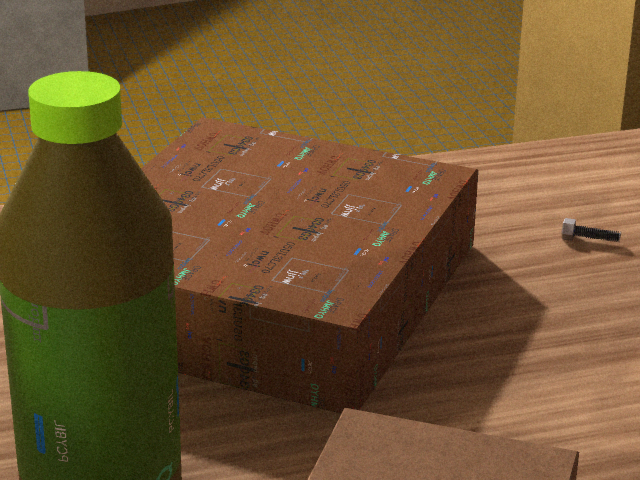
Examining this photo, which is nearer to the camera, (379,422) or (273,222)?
(379,422)

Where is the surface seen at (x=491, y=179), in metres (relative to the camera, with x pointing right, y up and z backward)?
(0.091, 0.032, -0.827)

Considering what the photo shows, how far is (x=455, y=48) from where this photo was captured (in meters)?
2.73

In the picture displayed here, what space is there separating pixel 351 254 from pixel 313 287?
3.3 cm

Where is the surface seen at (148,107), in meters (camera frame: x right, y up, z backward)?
(-0.275, 0.213, -2.492)

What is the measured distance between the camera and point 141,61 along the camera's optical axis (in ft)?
8.73

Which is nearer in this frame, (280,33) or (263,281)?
(263,281)

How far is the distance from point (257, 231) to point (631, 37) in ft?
3.78

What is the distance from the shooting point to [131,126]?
7.964 ft

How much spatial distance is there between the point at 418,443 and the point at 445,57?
2.17 meters

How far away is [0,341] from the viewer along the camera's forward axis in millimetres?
681

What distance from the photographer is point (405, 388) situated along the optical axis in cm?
65.3

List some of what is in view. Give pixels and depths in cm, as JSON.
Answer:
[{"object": "bottle", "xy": [88, 296], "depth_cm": 51.6}]

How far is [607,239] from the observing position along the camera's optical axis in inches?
30.07

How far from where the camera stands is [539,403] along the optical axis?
0.65m

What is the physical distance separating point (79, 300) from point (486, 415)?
19.8 centimetres

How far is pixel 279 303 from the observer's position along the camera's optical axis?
631 millimetres

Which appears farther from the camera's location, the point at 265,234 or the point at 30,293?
the point at 265,234
